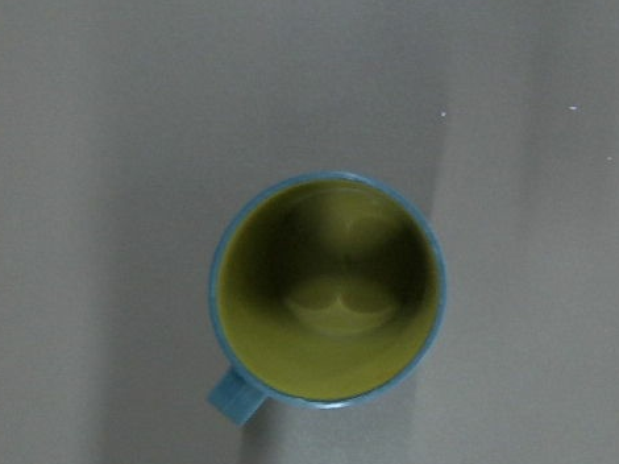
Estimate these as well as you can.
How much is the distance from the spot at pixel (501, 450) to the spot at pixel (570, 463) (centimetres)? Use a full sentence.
The actual distance between the spot at pixel (501, 450) and the spot at pixel (570, 463) is close to 3.6cm.
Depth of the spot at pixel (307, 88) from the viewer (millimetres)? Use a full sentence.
The spot at pixel (307, 88) appears at a camera distance of 305mm.
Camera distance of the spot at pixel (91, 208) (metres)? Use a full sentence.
Measured from the camera, the spot at pixel (91, 208) is 0.319m away.
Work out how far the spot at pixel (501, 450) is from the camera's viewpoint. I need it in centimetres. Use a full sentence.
The estimated depth of the spot at pixel (501, 450) from the camera is 30.0cm.
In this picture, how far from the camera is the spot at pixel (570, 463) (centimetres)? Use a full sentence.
The distance between the lens and the spot at pixel (570, 463) is 29.6cm.
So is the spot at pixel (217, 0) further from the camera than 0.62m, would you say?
No
